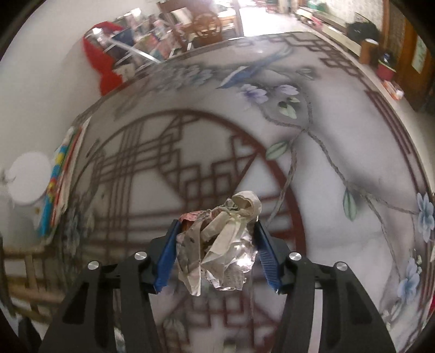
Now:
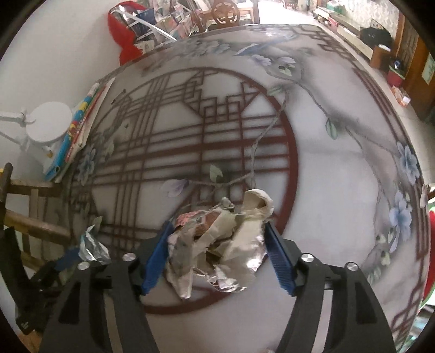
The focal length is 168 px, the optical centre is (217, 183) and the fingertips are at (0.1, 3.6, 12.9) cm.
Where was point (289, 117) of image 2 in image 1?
[296, 194]
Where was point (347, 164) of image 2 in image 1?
[363, 252]
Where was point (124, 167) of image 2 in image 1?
[108, 251]
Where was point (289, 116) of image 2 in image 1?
[296, 193]
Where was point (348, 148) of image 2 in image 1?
[368, 229]
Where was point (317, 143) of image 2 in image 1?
[332, 232]
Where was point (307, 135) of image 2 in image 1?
[320, 221]
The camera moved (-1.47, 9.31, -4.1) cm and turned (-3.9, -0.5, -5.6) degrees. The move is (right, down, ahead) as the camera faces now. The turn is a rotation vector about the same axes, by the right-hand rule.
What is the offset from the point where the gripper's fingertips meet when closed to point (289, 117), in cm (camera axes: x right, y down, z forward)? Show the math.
Match in image 1: (296, 194)
Lens distortion: too large to triangulate
Depth by eye ~ 18.7 cm
Right of the camera ~ 9.0 cm
Down from the camera ~ -8.4 cm
Offset = (right, down, depth) - fingertips = (9.0, -8.4, 18.7) - (0.1, 3.6, 12.9) = (8.9, -12.0, 5.8) cm
Between the fingers? no
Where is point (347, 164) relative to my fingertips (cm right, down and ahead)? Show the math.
Match in image 1: (363, 252)
Lens distortion: too large to triangulate
Depth by eye ~ 14.8 cm
Right of the camera ~ 14.7 cm
Down from the camera ~ -2.1 cm
Offset = (right, down, depth) - fingertips = (14.7, -2.1, 14.8) - (0.1, 3.6, 12.9) = (14.6, -5.7, 1.9) cm
Between the fingers? no
